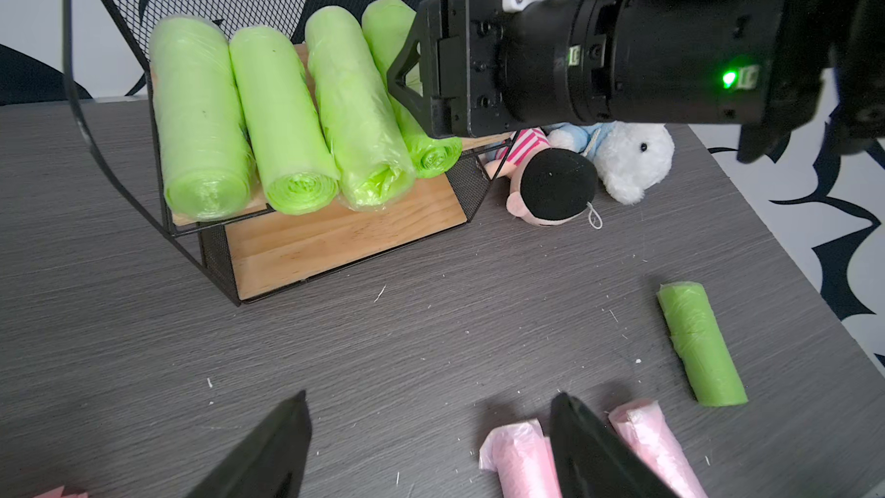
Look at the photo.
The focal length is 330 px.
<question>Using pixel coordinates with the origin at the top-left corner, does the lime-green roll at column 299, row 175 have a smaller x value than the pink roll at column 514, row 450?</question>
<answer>Yes.</answer>
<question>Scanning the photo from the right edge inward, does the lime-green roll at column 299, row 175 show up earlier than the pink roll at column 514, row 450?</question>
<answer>No.</answer>
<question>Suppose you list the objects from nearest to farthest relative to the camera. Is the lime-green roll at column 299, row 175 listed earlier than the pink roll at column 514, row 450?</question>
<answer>Yes.</answer>
